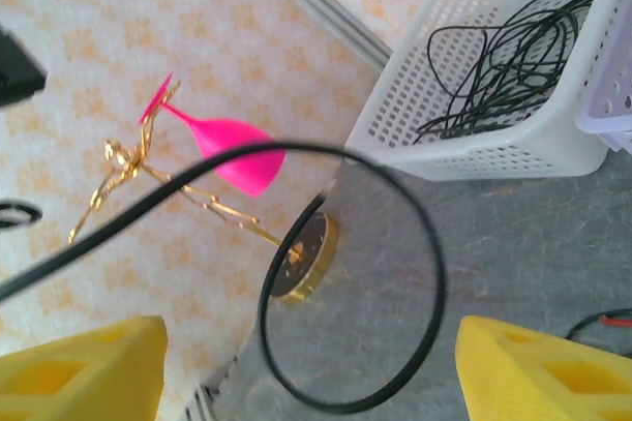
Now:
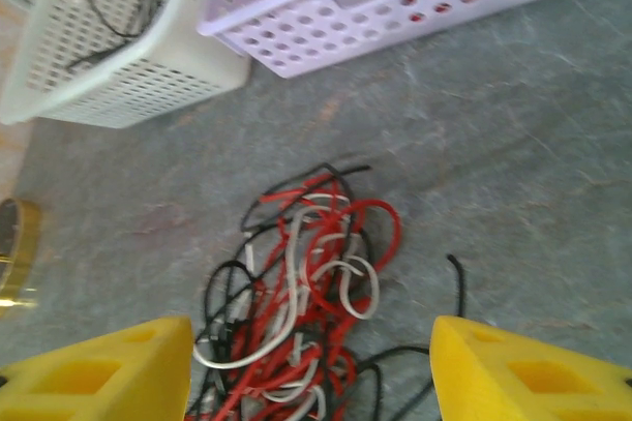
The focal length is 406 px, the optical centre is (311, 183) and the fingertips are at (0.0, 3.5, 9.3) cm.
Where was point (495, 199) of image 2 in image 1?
out of view
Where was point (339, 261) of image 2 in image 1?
out of view
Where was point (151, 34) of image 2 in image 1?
[528, 124]
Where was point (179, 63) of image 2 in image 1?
[537, 149]
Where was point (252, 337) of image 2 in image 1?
out of view
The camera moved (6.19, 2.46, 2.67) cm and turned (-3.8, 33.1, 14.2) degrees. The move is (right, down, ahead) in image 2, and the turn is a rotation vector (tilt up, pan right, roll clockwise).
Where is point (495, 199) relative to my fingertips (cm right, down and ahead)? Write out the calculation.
Match in image 1: out of view, so can't triangulate
Depth: about 20.2 cm
Right of the camera = (x - centre x) * depth / focal length = (495 - 311) * 20.2 / 406 = 9.2 cm
Down from the camera = (y - centre y) * depth / focal length = (199 - 183) * 20.2 / 406 = 0.8 cm
From the fingertips = (right, down, depth) - fingertips = (9.2, 0.8, 20.2) - (0.0, 3.5, 9.3) = (9.2, -2.7, 10.9) cm
Between the fingers? no
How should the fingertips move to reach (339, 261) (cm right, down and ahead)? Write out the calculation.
Match in image 1: out of view, so can't triangulate
Depth: about 21.6 cm
Right of the camera = (x - centre x) * depth / focal length = (339 - 311) * 21.6 / 406 = 1.5 cm
Down from the camera = (y - centre y) * depth / focal length = (261 - 183) * 21.6 / 406 = 4.1 cm
From the fingertips = (right, down, depth) - fingertips = (1.5, 4.1, 21.6) - (0.0, 3.5, 9.3) = (1.5, 0.6, 12.3) cm
Between the fingers? no
